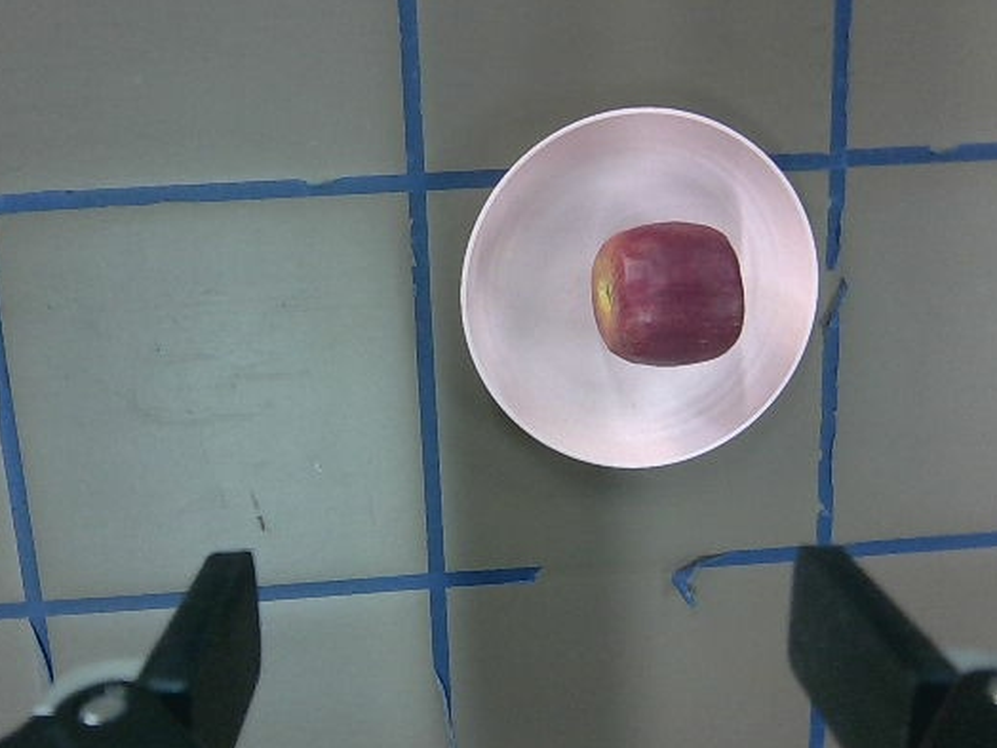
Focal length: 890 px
Could you estimate how far the apple is from the camera? Give it in millimeters. Format: JSON
Answer: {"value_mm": 429}
How much higher or lower than the tool line is the apple, as seen by the wrist camera? Give it in millimeters. Format: JSON Count up as positive.
Answer: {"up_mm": 11}
Which way must you shift to be aligned with the apple: left or right? Format: JSON
Answer: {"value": "right"}
